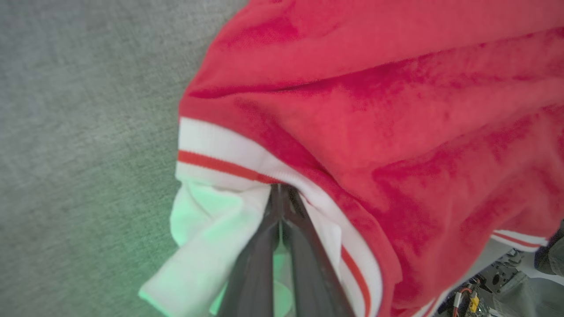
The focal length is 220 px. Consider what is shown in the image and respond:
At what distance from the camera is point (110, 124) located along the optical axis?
0.091 metres

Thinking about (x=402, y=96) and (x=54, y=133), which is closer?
(x=54, y=133)

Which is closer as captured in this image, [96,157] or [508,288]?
[96,157]

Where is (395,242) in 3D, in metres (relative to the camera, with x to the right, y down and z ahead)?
(0.065, 0.051, 0.119)

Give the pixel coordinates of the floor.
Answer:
(530,267)

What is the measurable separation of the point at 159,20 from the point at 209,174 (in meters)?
0.070

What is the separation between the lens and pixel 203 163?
0.288ft

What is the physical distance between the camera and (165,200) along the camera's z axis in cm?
9.8

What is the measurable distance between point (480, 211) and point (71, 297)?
24.5cm

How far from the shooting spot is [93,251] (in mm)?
96

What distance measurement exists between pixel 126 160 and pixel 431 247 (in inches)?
6.35

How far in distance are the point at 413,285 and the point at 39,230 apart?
19.4 centimetres

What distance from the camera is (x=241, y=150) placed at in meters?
0.092

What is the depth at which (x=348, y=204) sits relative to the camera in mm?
108

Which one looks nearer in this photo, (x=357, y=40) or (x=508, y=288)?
(x=357, y=40)

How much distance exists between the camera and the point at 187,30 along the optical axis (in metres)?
0.093

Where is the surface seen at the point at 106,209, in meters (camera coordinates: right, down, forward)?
(-0.077, 0.026, 0.094)

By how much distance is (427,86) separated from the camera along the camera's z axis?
4.57 inches
